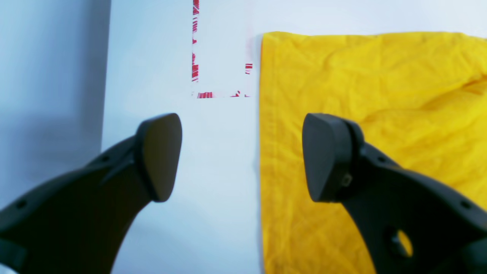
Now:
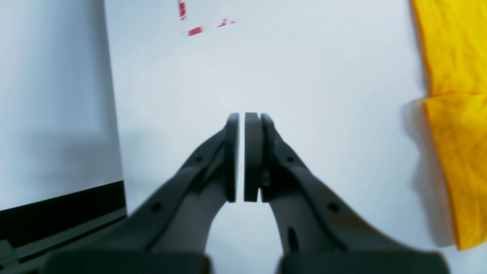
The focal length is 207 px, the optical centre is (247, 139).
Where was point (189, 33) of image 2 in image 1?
[199, 96]
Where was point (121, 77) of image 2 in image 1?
[114, 122]
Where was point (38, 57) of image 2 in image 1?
[17, 83]
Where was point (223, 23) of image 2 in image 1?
[236, 95]
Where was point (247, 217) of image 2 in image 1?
out of view
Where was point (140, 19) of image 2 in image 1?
[146, 68]
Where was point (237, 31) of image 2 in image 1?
[250, 106]
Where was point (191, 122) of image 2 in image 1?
[189, 186]
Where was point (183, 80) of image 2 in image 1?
[185, 140]
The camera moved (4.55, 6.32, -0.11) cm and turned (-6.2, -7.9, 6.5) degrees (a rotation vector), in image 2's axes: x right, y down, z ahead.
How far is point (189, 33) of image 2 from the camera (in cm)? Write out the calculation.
Match in image 1: (199, 96)
Lens distortion: small
With the camera's turn undone = (199, 96) rotated by (6.2, 7.9, -6.5) degrees = (222, 78)
Parallax in y = 78 - 33 = 45 px
Pixels from centre = 78 - 139 = -61 px
Depth = (focal length · move down - pixels from centre · move ahead) / parallax = (207 · 6.32 - (-61) · (-0.11)) / 45 = (1308.24 - 6.71) / 45 = 1301.53 / 45 = 28.9 cm
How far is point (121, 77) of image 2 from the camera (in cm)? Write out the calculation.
Match in image 1: (114, 122)
Lens distortion: small
With the camera's turn undone = (114, 122) rotated by (6.2, 7.9, -6.5) degrees = (148, 114)
Parallax in y = 114 - 77 = 37 px
Pixels from centre = 114 - 139 = -25 px
Depth = (focal length · move down - pixels from centre · move ahead) / parallax = (207 · 6.32 - (-25) · (-0.11)) / 37 = (1308.24 - 2.75) / 37 = 1305.49 / 37 = 35.3 cm
